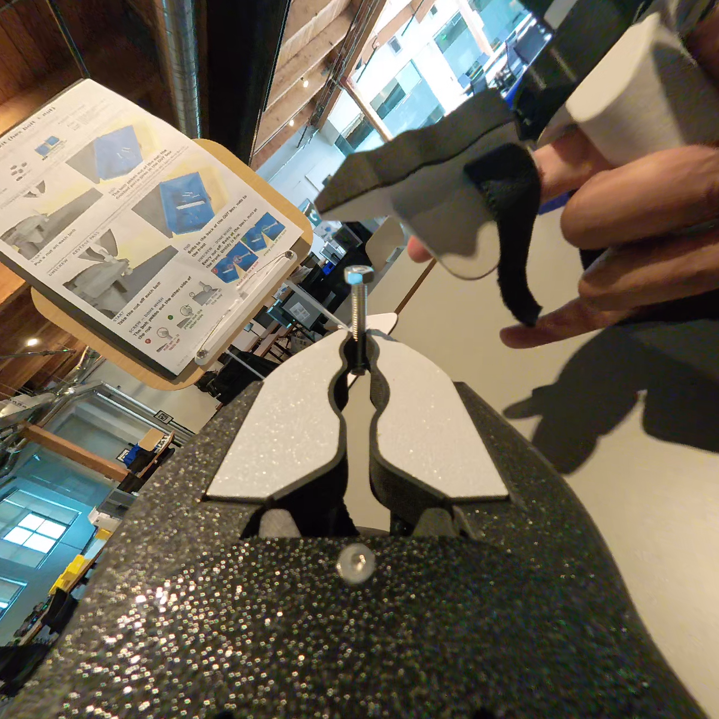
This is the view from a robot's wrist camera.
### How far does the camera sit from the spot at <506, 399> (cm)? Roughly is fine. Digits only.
20

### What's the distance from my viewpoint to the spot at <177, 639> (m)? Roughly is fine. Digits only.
0.04

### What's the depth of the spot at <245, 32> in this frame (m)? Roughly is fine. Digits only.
2.55

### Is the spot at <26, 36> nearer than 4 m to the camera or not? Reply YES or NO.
YES

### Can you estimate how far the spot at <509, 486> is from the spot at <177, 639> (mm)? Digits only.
64

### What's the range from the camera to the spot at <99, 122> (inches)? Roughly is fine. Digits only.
18

